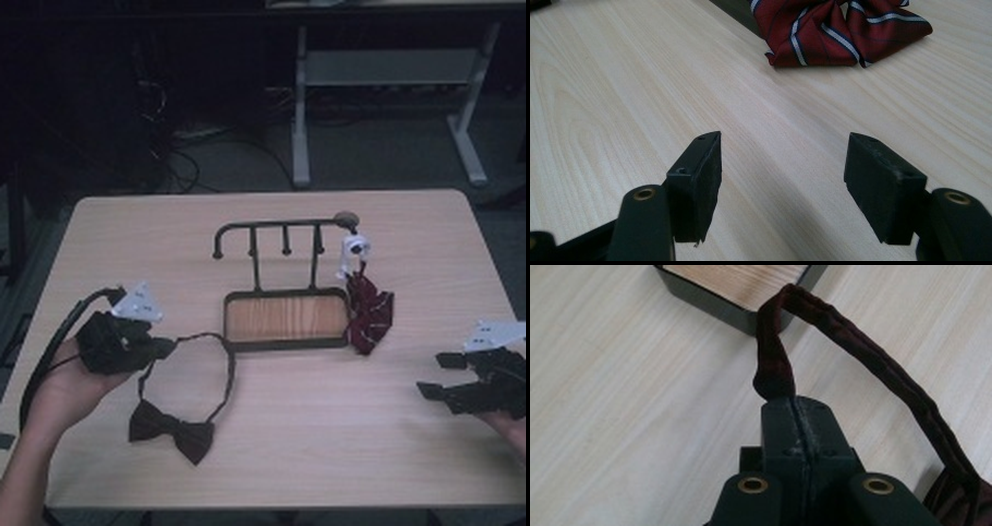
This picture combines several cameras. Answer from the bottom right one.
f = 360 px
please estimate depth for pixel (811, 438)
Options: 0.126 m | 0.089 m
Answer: 0.089 m
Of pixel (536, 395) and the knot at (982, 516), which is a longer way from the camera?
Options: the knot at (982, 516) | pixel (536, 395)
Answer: pixel (536, 395)
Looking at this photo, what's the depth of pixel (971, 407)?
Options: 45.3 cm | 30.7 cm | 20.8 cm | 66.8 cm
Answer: 20.8 cm
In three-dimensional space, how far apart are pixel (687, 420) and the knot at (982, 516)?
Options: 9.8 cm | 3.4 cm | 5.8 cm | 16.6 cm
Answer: 16.6 cm
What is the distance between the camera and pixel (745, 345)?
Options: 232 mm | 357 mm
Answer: 232 mm
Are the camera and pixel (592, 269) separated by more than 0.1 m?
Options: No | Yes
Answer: Yes
